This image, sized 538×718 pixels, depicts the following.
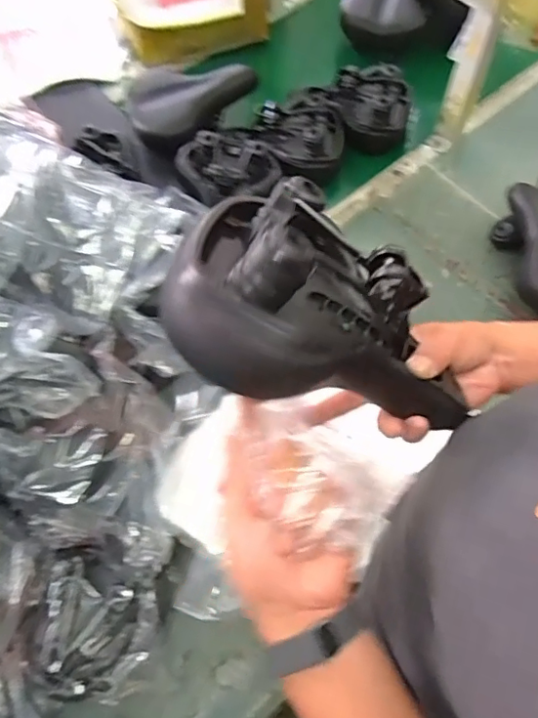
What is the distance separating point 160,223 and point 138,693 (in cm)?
60.2

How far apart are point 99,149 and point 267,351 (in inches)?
30.60

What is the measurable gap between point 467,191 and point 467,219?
0.06 m

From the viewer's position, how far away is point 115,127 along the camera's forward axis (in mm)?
1109

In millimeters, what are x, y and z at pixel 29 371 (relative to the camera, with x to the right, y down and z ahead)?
(-245, 13, 600)

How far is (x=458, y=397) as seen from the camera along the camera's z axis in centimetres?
44.6

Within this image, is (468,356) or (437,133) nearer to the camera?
(468,356)

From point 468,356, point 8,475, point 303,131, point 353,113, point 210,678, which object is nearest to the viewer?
point 468,356

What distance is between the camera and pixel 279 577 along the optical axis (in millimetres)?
364

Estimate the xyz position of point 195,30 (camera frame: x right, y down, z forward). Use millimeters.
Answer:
(-144, -664, 1152)

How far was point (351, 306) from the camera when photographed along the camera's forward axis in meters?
0.43

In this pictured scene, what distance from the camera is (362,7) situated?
44.27 inches

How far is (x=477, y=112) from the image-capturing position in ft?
3.69

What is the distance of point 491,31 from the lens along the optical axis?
85.4 cm

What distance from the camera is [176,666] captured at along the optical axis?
0.71 meters

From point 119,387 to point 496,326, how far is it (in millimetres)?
436

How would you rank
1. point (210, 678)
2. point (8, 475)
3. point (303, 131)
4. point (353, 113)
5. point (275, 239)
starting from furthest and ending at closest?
point (353, 113), point (303, 131), point (210, 678), point (8, 475), point (275, 239)

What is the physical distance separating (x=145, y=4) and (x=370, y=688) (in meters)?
1.37

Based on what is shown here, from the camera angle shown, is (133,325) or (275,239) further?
(133,325)

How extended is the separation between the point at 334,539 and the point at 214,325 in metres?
0.16

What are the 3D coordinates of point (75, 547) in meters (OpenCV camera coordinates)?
(-0.234, 0.231, 0.704)

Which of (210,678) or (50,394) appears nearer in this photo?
(50,394)

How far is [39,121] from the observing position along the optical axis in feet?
2.97
